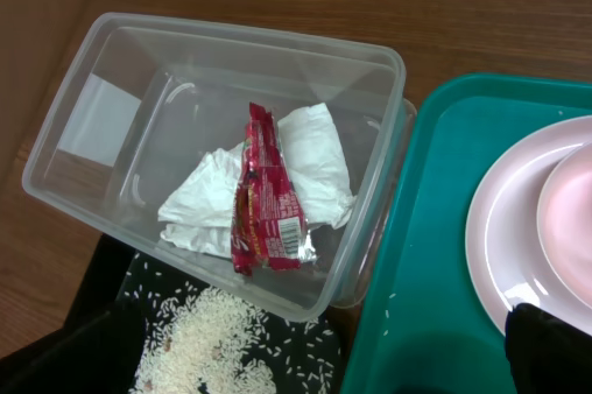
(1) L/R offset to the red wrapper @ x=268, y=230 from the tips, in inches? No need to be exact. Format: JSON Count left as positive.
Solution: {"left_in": 2}
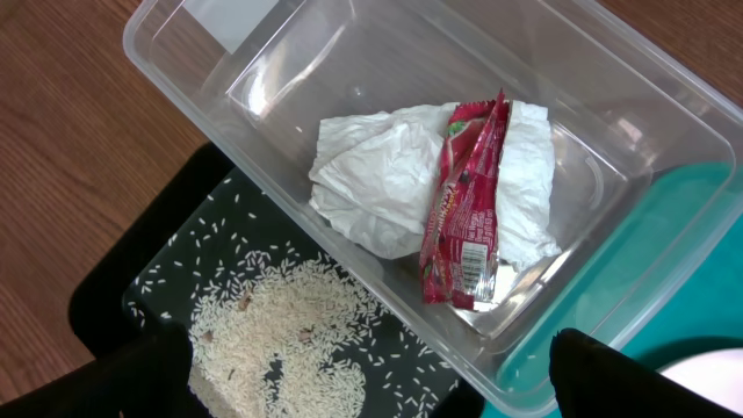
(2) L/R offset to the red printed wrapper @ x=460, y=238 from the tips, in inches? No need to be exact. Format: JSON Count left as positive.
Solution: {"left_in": -2}
